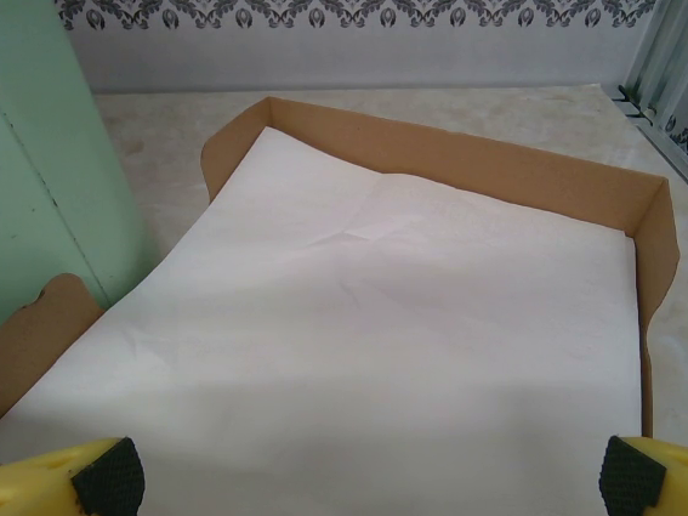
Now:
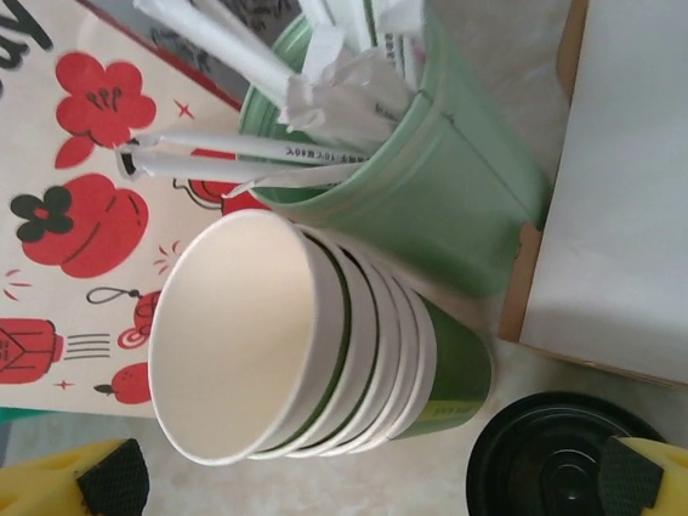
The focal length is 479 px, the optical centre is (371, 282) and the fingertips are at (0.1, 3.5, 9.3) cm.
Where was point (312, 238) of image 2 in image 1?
out of view
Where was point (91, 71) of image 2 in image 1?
out of view
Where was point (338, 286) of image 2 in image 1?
out of view
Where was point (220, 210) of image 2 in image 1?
out of view
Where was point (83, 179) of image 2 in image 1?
out of view
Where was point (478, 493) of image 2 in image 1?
out of view
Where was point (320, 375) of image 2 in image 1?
out of view
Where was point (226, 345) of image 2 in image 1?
out of view
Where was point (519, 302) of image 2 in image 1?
[6, 382]
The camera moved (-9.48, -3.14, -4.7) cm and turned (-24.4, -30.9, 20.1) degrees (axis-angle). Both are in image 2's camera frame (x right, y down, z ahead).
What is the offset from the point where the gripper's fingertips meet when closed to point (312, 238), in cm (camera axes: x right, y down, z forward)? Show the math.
Same point in image 1: out of view, so can't triangulate
Depth by eye ≈ 16.3 cm
Right of the camera = (x − centre x) × depth / focal length = (312 − 371) × 16.3 / 479 = -2.0 cm
Down from the camera = (y − centre y) × depth / focal length = (238 − 282) × 16.3 / 479 = -1.5 cm
Offset = (right, down, depth) − fingertips = (-2.0, -1.5, 16.3) − (0.1, 3.5, 9.3) = (-2.1, -5.0, 7.0) cm
If I closed now, would that point be between the fingertips? no
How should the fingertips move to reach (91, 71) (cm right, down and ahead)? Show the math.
Same point in image 1: out of view, so can't triangulate
Depth by eye ≈ 19.5 cm
Right of the camera ≈ -11.6 cm
Down from the camera ≈ -8.7 cm
Offset = (right, down, depth) − fingertips = (-11.6, -8.7, 19.5) − (0.1, 3.5, 9.3) = (-11.7, -12.2, 10.2) cm
If I closed now, would that point be between the fingertips? no
